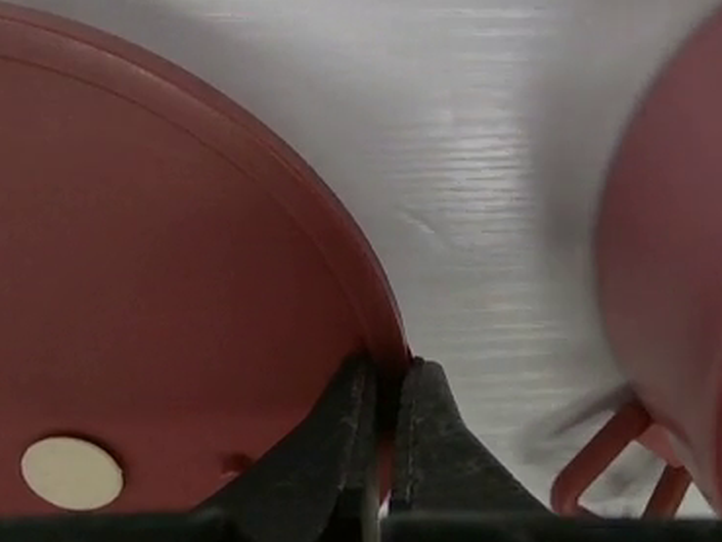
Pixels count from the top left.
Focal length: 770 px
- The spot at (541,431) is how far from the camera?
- 20.2 cm.
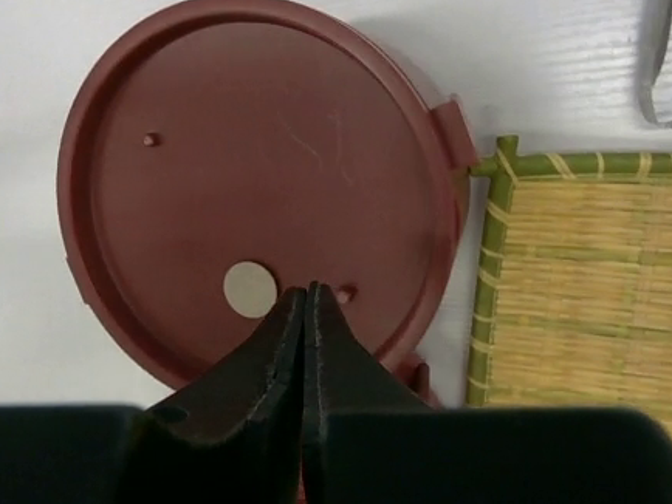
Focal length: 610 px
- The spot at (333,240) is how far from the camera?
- 20.8 cm.
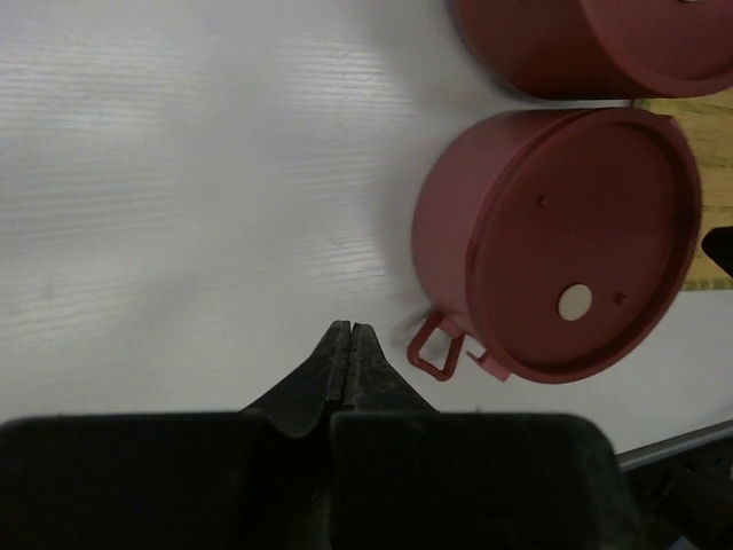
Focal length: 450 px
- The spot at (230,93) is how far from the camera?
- 20.9 cm.
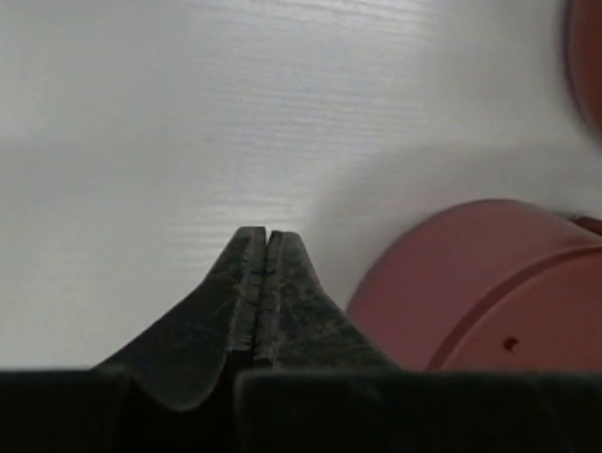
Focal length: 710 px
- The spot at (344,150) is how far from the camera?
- 28.2 cm.
